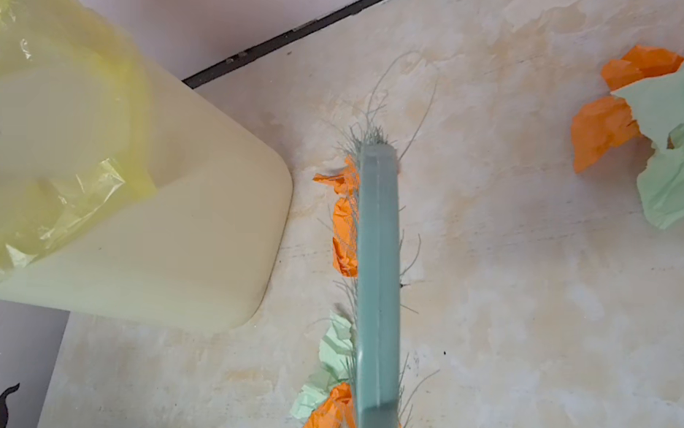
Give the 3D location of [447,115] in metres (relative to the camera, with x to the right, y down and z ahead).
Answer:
(0.091, -0.079, 0.413)

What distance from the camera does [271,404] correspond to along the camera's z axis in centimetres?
43.1

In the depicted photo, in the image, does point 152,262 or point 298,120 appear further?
point 298,120

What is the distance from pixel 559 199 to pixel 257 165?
0.872 ft

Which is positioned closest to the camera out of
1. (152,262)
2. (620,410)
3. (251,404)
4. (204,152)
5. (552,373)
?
(620,410)

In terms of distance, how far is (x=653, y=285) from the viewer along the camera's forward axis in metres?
0.28

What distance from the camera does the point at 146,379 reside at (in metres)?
0.55

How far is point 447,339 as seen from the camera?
13.69 inches

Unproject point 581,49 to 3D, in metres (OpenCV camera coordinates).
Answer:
(0.180, -0.116, 0.354)

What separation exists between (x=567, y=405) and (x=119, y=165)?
312mm

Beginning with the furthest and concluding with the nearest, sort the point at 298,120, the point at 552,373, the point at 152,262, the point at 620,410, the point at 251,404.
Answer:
the point at 298,120
the point at 251,404
the point at 152,262
the point at 552,373
the point at 620,410

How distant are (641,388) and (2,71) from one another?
0.40 meters

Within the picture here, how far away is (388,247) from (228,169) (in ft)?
1.17

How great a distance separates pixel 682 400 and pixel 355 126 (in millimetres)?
332

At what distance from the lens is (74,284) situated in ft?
1.16

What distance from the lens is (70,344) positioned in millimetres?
681

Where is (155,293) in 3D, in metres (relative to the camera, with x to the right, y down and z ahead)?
(-0.145, 0.058, 0.400)

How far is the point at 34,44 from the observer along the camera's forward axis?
311 mm

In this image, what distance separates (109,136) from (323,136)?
8.42 inches

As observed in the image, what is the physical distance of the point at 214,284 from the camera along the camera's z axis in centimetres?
43.3

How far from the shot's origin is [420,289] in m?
0.38

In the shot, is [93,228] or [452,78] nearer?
[93,228]
